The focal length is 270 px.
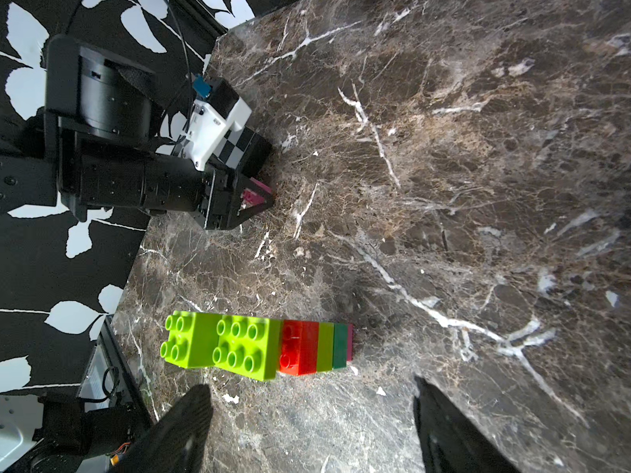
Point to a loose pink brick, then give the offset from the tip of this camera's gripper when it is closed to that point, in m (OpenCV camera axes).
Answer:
(254, 195), offset (-0.077, -0.102, 0.249)

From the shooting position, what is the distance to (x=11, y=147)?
0.191m

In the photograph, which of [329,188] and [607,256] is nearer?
[607,256]

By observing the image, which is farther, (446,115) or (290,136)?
(290,136)

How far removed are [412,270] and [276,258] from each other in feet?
0.565

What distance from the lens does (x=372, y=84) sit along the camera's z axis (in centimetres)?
31.9

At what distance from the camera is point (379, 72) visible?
317 millimetres

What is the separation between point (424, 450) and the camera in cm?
8.5

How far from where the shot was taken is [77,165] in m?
0.219

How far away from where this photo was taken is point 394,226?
257mm

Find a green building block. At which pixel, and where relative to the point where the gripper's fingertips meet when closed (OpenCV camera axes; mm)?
[262, 348], offset (-29, 7, 56)

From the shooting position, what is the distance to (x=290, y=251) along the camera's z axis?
330mm

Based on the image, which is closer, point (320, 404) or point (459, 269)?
point (459, 269)

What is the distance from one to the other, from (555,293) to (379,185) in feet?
0.526

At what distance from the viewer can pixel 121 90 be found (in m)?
0.209

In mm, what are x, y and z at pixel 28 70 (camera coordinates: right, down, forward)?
(-527, -284, 482)

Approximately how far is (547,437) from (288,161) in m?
0.353

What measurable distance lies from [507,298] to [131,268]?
77.7 centimetres

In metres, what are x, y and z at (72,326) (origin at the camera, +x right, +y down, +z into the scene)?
(-0.573, 0.198, 0.607)
